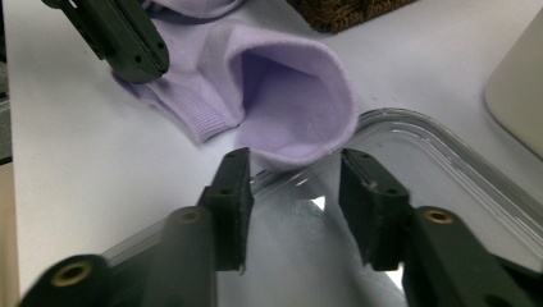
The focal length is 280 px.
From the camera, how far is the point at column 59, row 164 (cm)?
Around 13.9 cm
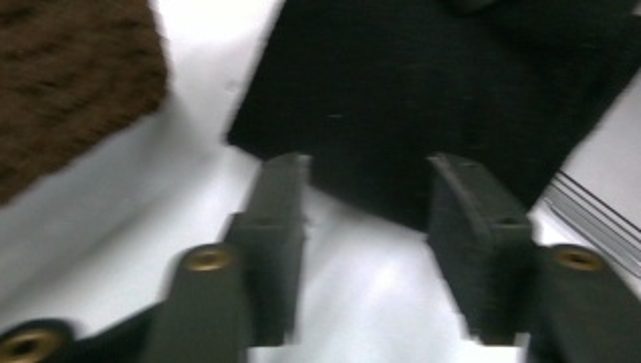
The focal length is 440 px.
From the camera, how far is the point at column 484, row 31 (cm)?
Around 11.3 cm
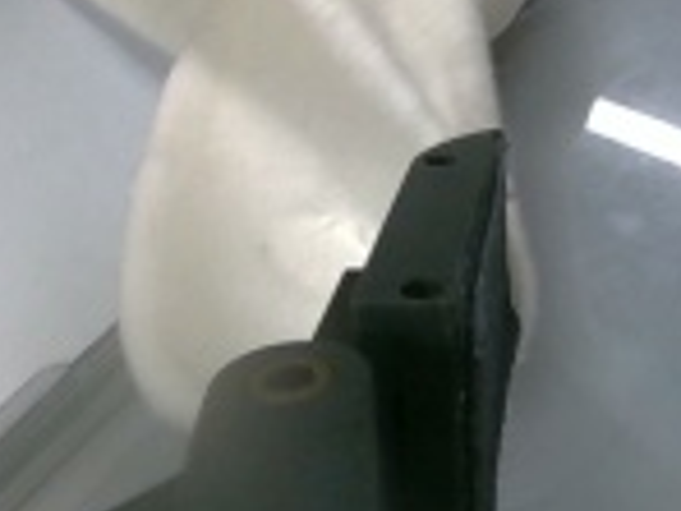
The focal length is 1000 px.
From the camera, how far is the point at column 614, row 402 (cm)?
Around 12.6 cm
